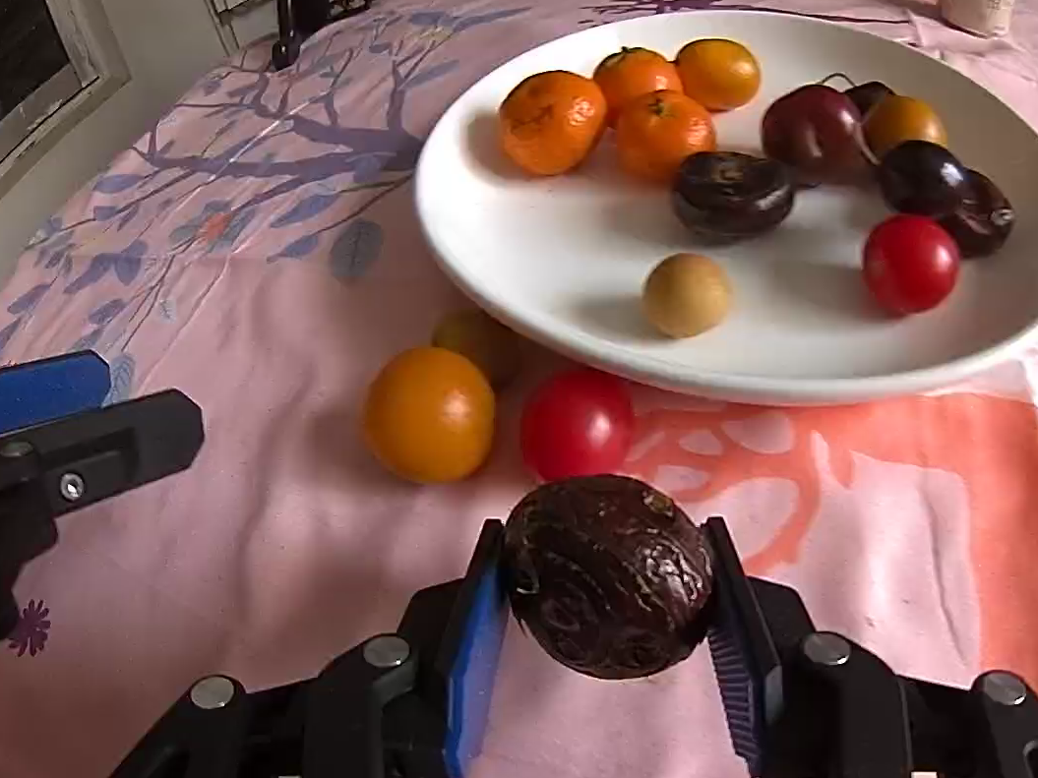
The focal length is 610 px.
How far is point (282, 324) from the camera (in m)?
0.208
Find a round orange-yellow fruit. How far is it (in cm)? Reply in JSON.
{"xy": [428, 413], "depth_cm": 14.3}
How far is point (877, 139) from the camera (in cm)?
19.9
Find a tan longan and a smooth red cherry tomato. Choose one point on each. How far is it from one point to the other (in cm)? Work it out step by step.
Tan longan: pixel (687, 295), depth ≈ 16.2 cm
Smooth red cherry tomato: pixel (576, 426), depth ≈ 14.2 cm
Offset across the image ≈ 4.4 cm
Depth offset = 16.2 - 14.2 = 2.0 cm
Distance = √(offset across the image² + depth offset²) = √(4.4² + 2.0²) = 4.8 cm
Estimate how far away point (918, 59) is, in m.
0.239
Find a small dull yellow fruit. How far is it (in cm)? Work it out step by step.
Pixel: (475, 342)
Edge pixels: (444, 318), (518, 370)
Span in pixels = √((518 - 444)² + (370 - 318)²) = 90 px
True span ≈ 2.6 cm
Distance from the camera = focal length · true span / span in pixels = 610 · 2.6 / 90 = 17.6 cm
